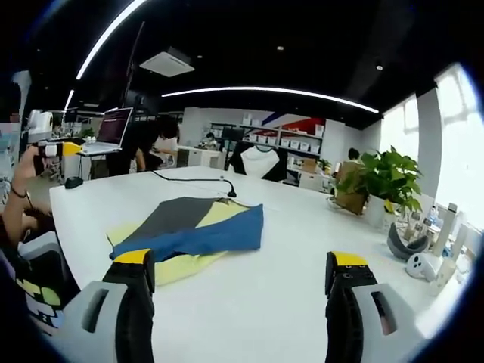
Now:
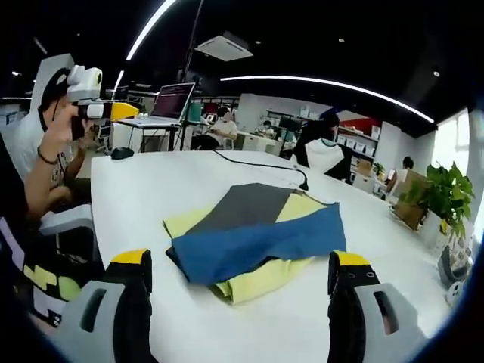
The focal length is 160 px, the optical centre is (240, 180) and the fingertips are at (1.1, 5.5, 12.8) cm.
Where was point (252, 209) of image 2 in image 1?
[176, 219]
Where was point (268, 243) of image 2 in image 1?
[182, 243]
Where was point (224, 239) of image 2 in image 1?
[150, 243]
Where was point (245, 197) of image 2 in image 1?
[172, 210]
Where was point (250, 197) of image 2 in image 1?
[176, 210]
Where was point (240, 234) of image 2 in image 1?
[162, 239]
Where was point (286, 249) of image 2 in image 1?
[196, 247]
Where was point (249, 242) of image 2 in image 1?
[169, 244]
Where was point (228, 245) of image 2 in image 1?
[153, 247]
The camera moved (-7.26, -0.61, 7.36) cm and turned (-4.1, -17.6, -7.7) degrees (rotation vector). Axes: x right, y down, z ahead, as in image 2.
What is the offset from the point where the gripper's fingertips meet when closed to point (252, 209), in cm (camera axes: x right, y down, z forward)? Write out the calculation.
Match in image 1: (176, 219)
Lens distortion: too large to triangulate
Depth by eye ~ 32.1 cm
Right of the camera ~ 2.6 cm
Down from the camera ~ 5.9 cm
From the fingertips = (right, down, depth) - fingertips = (2.6, 5.9, 32.1) - (1.1, 5.5, 12.8) = (1.5, 0.4, 19.3) cm
Between the fingers? no
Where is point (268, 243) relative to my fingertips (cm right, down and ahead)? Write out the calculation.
Match in image 1: (182, 243)
Lens distortion: too large to triangulate
Depth by eye ~ 21.2 cm
Right of the camera ~ 4.1 cm
Down from the camera ~ 8.9 cm
From the fingertips = (right, down, depth) - fingertips = (4.1, 8.9, 21.2) - (1.1, 5.5, 12.8) = (3.0, 3.4, 8.4) cm
Between the fingers? no
